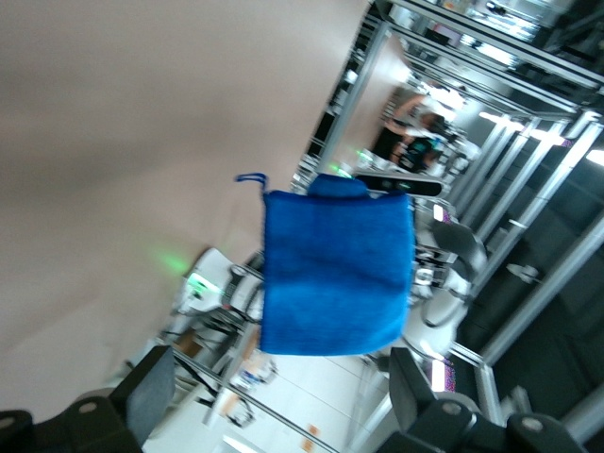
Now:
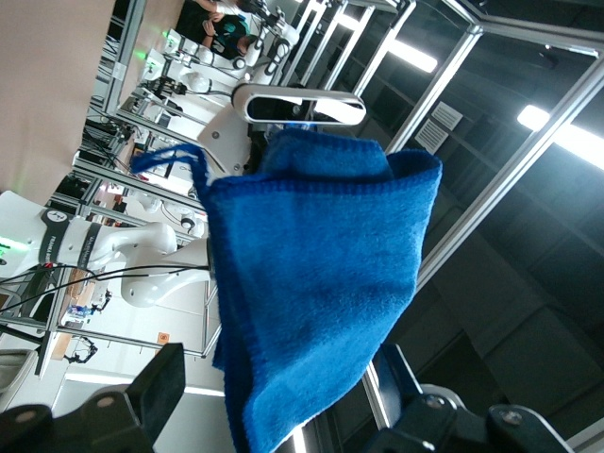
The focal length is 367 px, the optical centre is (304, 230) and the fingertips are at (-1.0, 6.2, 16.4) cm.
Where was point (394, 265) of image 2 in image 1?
[381, 263]
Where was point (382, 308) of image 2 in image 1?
[365, 286]
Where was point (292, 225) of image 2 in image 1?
[310, 222]
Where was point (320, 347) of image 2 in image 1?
[306, 285]
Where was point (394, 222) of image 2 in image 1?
[370, 227]
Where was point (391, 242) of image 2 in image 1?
[372, 242]
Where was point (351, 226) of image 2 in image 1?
[344, 227]
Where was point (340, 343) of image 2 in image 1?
[326, 294]
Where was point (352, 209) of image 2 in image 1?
[343, 215]
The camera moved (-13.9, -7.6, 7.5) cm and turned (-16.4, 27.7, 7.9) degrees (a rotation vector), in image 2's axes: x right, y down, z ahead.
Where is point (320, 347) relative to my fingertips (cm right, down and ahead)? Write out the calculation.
Match in image 1: (306, 285)
Lens distortion: small
Corrected for the turn = (306, 285) rotated by (16.4, -27.7, -7.9) degrees = (114, 190)
Parallax in x = 114 - 320 = -206 px
Pixels from centre = 114 - 304 = -190 px
Depth = (focal length * move right - pixels from centre * move ahead) / parallax = (367 * (-13.9) - (-190) * 7.5) / (-206) = (-5101.3 - (-1425)) / (-206) = -3676.3 / (-206) = 17.8 cm
Right of the camera = (x - centre x) * depth / focal length = (320 - 304) * 17.8 / 367 = 0.8 cm
Down from the camera = (y - centre y) * depth / focal length = (347 - 230) * 17.8 / 367 = 5.7 cm
Offset = (right, down, depth) - fingertips = (0.8, 5.7, 17.8) - (-1.0, 6.2, 16.4) = (1.8, -0.5, 1.4) cm
Between the fingers? no
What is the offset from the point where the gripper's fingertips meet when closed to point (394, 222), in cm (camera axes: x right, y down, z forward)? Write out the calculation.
Match in image 1: (370, 227)
Lens distortion: small
Corrected for the turn = (370, 227) rotated by (16.4, -27.7, -7.9) degrees = (177, 118)
Parallax in x = 177 - 394 = -217 px
Pixels from centre = 177 - 304 = -127 px
Depth = (focal length * move right - pixels from centre * move ahead) / parallax = (367 * (-13.9) - (-127) * 7.5) / (-217) = (-5101.3 - (-952.5)) / (-217) = -4148.8 / (-217) = 19.1 cm
Right of the camera = (x - centre x) * depth / focal length = (394 - 304) * 19.1 / 367 = 4.7 cm
Down from the camera = (y - centre y) * depth / focal length = (222 - 230) * 19.1 / 367 = -0.4 cm
Offset = (right, down, depth) - fingertips = (4.7, -0.4, 19.1) - (-1.0, 6.2, 16.4) = (5.7, -6.6, 2.7) cm
Between the fingers? no
